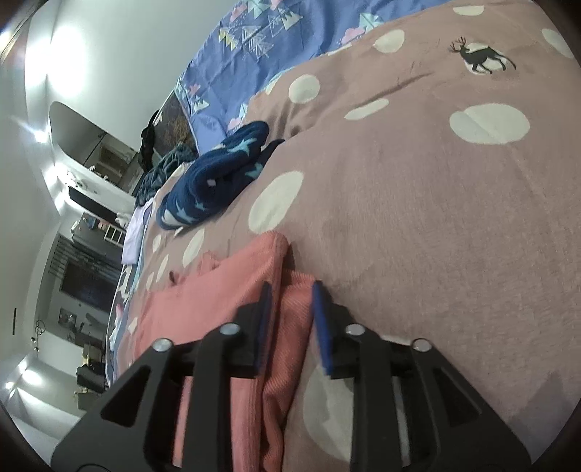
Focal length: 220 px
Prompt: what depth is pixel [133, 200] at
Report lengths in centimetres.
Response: 259.8 centimetres.

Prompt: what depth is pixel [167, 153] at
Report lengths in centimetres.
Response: 119.6 centimetres.

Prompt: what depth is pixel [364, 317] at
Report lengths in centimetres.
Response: 9.5 centimetres.

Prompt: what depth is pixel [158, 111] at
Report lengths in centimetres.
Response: 108.5 centimetres.

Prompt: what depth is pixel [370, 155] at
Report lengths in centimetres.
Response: 14.8 centimetres.

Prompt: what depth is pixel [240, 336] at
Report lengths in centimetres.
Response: 7.8 centimetres.

